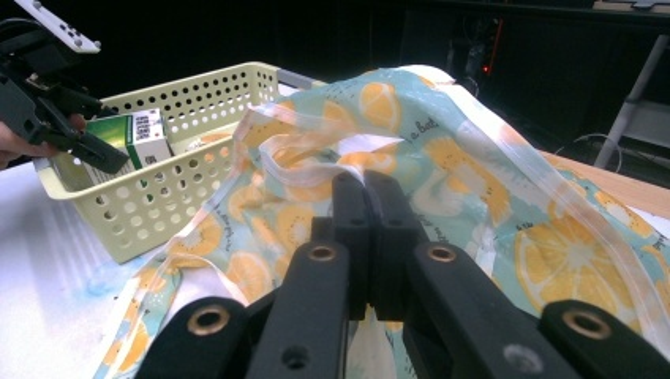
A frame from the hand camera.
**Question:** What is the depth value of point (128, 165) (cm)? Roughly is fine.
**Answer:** ~33 centimeters

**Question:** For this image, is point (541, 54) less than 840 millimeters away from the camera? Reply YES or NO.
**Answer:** NO

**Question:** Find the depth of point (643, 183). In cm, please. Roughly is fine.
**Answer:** ~39 centimeters

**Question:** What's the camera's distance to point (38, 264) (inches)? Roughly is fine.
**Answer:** ~12 inches

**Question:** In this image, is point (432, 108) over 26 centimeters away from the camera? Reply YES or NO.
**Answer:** NO

